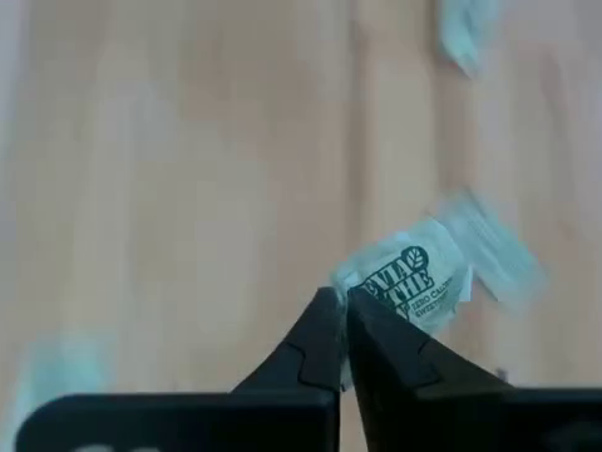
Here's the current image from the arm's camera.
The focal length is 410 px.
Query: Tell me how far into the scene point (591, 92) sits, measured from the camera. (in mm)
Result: 230
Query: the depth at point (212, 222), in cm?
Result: 20.1
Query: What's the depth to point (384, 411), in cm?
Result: 7.1
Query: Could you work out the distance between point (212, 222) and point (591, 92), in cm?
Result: 22.4
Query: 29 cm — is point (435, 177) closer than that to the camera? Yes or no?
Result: yes
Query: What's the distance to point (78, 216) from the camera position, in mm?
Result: 199
